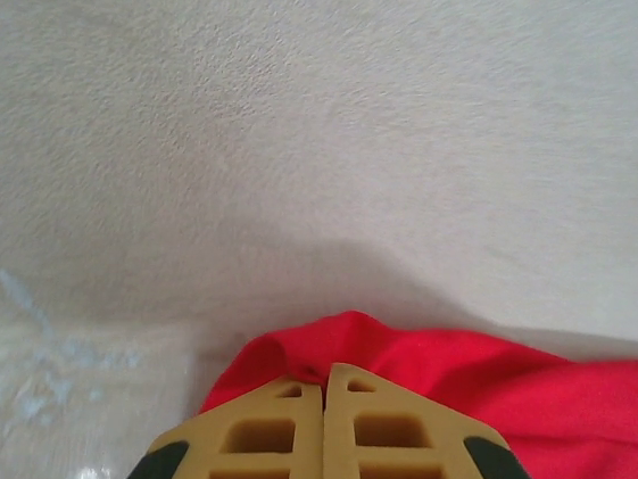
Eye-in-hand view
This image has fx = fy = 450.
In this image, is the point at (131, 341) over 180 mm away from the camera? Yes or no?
no

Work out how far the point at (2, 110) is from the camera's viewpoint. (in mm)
approximately 87 mm

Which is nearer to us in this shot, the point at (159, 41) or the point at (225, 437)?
the point at (225, 437)

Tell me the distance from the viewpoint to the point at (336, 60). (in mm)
approximately 104 mm

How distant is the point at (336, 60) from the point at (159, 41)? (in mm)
approximately 40 mm

